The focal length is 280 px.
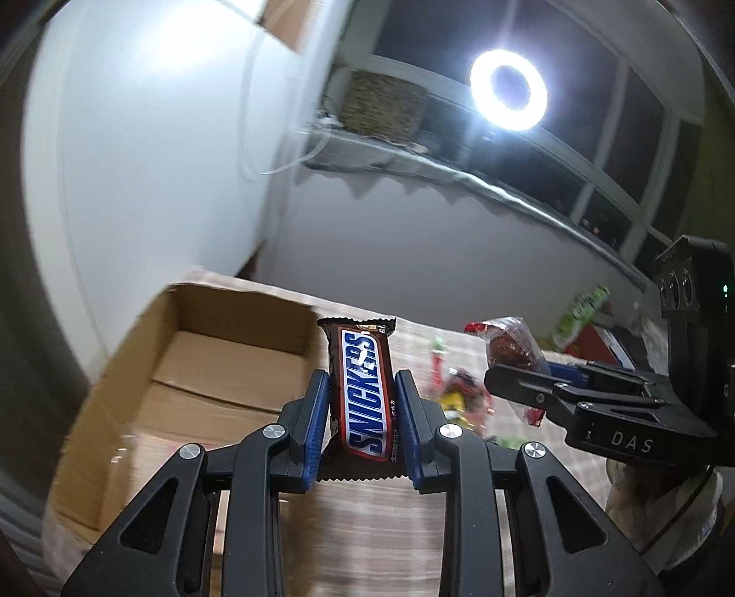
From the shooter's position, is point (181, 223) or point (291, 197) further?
point (291, 197)

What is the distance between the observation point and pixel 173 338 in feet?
0.836

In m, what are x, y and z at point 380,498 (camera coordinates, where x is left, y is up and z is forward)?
(-0.015, -0.158, 0.194)

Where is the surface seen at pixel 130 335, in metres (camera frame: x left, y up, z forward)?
(0.195, -0.025, 0.179)

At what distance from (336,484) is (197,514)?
0.177 m

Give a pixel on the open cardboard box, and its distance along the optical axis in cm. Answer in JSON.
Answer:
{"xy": [192, 368], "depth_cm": 23.8}

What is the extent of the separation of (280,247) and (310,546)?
0.764m

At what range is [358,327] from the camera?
136 mm

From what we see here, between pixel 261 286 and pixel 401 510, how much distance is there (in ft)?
1.051

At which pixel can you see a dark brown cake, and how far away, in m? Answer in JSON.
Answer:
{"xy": [509, 345], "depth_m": 0.156}

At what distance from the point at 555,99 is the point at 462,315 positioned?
1.423 meters

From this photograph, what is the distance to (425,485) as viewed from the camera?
0.067m

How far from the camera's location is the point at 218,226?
1.452 ft

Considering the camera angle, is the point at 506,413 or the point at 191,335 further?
the point at 506,413

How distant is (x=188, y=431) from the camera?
7.42 inches

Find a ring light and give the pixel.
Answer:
(509,89)

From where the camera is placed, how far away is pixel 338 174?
675mm

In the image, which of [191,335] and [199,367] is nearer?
[199,367]

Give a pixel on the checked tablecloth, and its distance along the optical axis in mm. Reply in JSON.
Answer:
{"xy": [368, 528], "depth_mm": 169}

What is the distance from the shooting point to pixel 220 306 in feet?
0.867

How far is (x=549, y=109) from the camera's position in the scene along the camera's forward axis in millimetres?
1034
